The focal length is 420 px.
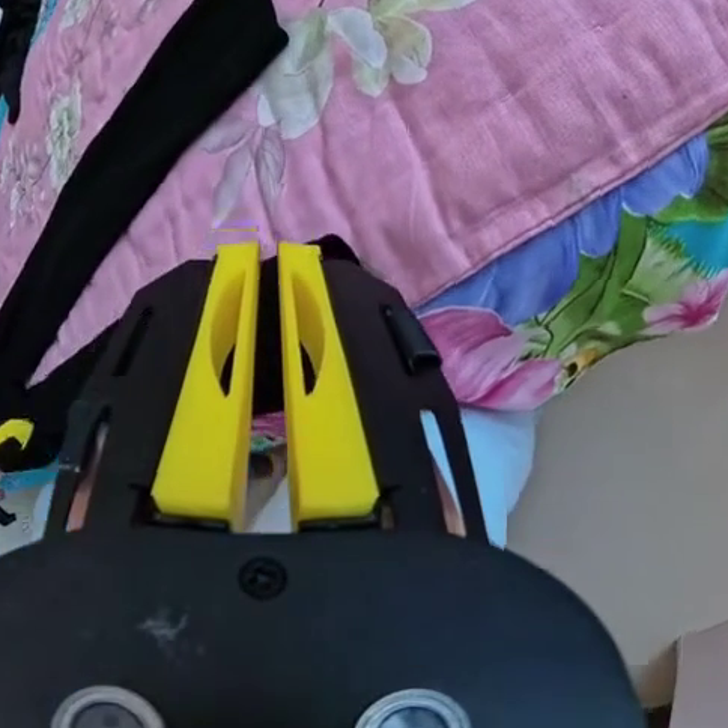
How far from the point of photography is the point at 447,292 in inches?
7.78

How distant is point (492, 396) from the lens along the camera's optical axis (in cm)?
25.1

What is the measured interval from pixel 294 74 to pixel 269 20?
0.047 metres

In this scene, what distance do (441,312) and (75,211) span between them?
0.387 meters

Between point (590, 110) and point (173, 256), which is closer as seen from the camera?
point (590, 110)

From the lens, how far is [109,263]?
1.129 ft

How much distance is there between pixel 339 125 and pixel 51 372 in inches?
19.29

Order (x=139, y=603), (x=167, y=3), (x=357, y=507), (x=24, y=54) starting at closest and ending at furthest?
(x=139, y=603)
(x=357, y=507)
(x=167, y=3)
(x=24, y=54)

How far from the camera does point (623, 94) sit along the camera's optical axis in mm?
127

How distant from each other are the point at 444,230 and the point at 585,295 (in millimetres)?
75

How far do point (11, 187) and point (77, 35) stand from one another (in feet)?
1.232

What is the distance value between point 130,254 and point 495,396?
311mm

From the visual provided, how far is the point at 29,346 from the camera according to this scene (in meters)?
0.493

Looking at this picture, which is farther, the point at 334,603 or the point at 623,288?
the point at 623,288

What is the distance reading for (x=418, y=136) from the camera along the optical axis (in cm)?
17.6

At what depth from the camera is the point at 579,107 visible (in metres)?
0.137

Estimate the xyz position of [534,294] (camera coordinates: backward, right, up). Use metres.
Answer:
(-0.189, 0.079, 0.028)

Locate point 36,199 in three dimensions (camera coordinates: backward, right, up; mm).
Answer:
(-489, -511, 235)

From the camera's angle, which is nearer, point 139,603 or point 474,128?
point 139,603

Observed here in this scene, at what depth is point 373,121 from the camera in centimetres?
18.6

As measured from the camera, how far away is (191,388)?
0.074 metres

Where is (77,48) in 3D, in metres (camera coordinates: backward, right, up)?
(-0.366, -0.382, 0.415)

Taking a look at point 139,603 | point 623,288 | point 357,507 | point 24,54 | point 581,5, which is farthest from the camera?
point 24,54
